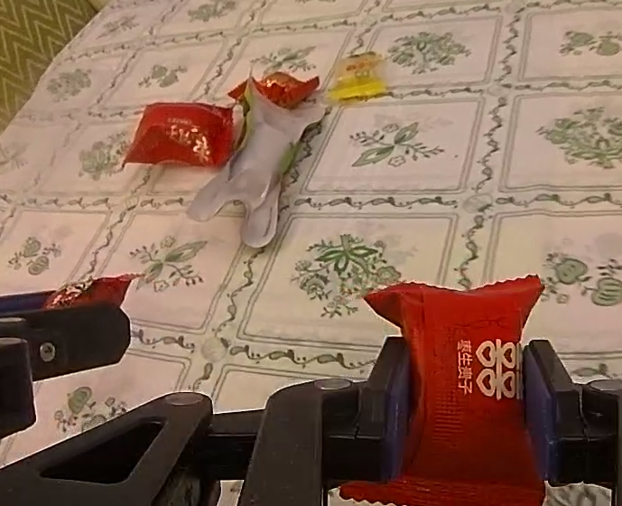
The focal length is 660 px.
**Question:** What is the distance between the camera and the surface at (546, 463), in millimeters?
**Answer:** About 94 mm.

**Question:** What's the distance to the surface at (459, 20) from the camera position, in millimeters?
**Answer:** Looks like 409 mm.

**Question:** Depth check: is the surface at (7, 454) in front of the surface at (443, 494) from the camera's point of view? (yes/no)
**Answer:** No.

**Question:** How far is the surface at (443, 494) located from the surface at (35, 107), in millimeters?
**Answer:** About 493 mm apart.

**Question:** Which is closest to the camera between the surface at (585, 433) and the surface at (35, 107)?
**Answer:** The surface at (585, 433), by the look of it.

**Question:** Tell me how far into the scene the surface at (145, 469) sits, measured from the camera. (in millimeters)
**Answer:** It's roughly 76 mm from the lens.

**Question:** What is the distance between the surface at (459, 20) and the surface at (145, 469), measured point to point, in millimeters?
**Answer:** Just about 392 mm.

